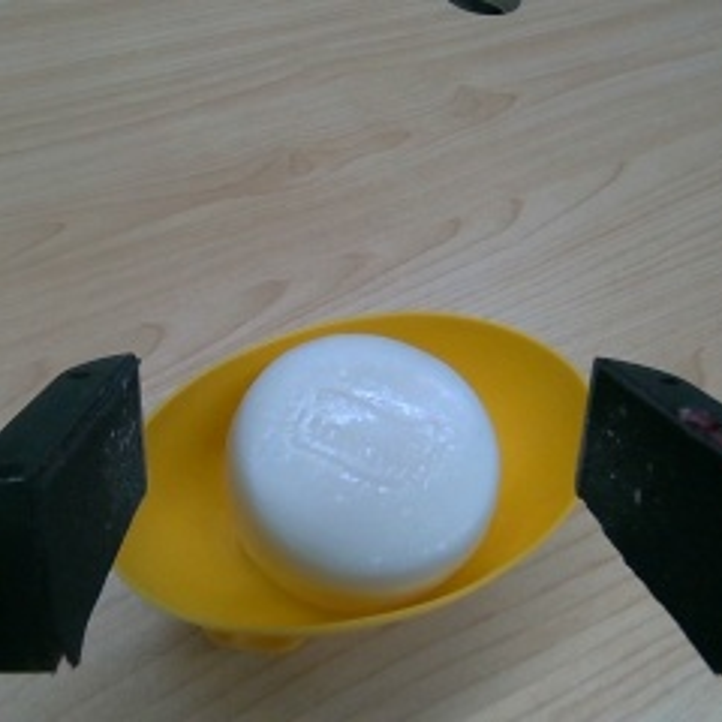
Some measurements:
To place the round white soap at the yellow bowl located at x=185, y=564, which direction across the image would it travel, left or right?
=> Left.
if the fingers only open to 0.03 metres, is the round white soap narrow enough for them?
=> No.
